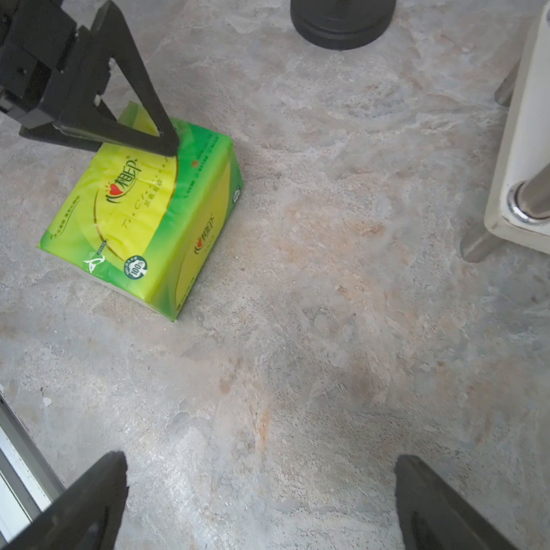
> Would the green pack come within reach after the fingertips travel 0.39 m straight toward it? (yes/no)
yes
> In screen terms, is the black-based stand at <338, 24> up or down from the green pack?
up
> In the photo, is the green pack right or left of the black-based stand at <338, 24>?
left
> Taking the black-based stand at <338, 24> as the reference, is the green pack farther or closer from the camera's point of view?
closer
